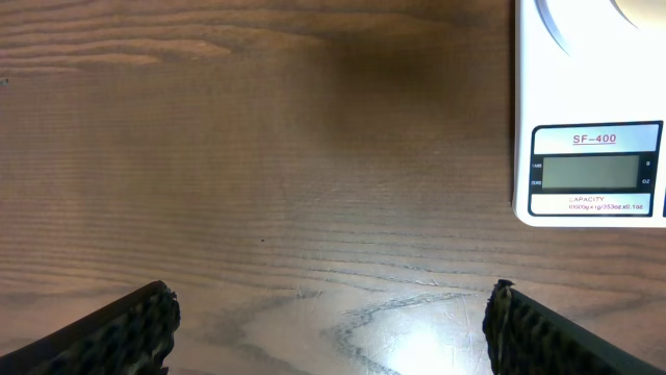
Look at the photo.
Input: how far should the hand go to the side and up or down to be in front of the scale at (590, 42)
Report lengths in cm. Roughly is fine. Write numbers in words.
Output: Fourteen centimetres to the right, then six centimetres up.
